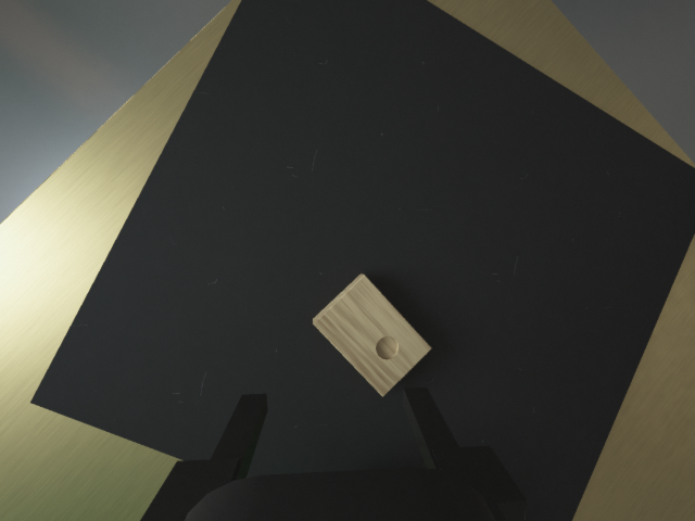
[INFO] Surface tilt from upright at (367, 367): 90°
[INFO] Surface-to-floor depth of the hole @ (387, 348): 3 mm
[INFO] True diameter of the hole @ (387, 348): 17 mm
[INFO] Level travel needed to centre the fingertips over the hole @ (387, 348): 43 mm
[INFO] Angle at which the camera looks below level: 83°
